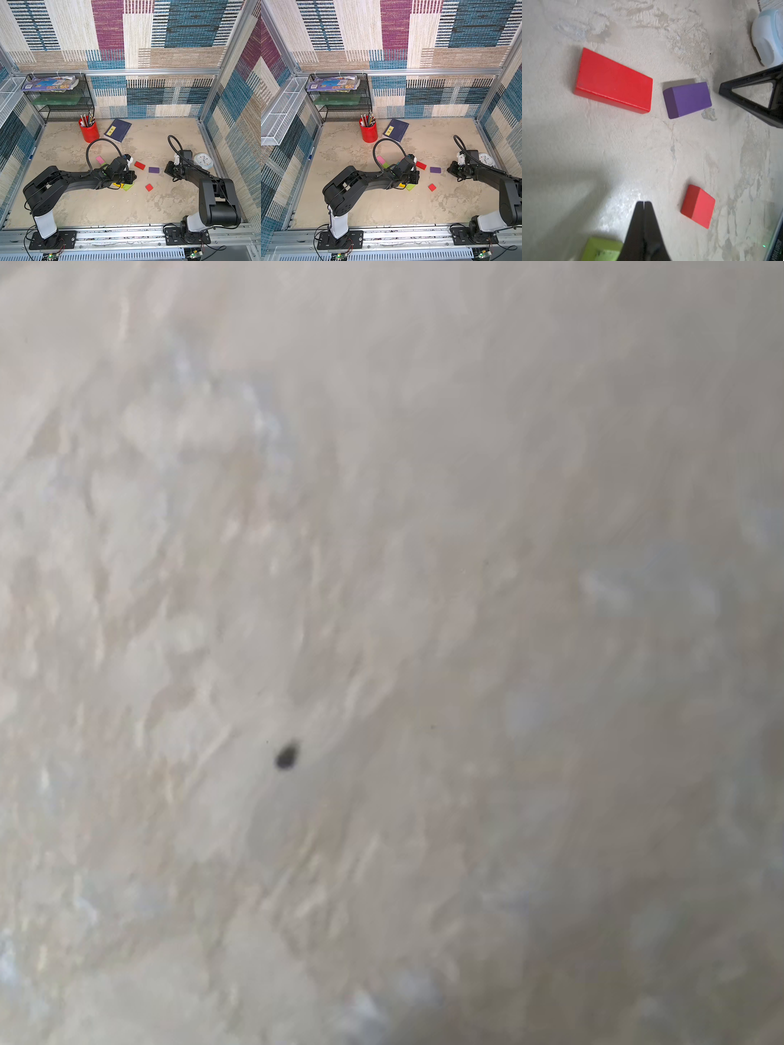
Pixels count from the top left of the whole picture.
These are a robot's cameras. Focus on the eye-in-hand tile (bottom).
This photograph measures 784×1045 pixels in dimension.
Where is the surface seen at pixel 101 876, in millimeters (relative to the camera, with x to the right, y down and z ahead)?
(-33, 23, 103)

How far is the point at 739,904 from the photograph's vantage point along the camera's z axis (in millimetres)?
82

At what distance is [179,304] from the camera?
10.1 centimetres

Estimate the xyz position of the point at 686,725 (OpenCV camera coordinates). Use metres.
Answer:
(0.023, 0.006, 0.084)

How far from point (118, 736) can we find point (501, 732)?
4.1 centimetres

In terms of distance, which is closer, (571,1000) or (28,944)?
(571,1000)

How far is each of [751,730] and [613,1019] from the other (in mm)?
25

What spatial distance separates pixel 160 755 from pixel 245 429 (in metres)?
0.03

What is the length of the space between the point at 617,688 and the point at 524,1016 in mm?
28

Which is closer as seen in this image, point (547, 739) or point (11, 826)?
point (547, 739)

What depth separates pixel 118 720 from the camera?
0.10 m

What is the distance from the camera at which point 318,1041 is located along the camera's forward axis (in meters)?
0.09

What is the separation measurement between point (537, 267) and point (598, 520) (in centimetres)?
2.0

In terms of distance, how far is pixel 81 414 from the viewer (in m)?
0.10

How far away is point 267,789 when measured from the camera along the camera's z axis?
9.6 cm

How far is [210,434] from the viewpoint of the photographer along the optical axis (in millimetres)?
99

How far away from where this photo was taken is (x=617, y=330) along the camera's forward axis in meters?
0.09

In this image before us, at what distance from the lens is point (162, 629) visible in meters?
0.10

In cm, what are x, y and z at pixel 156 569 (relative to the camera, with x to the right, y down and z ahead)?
(-2.5, -0.8, 10.1)
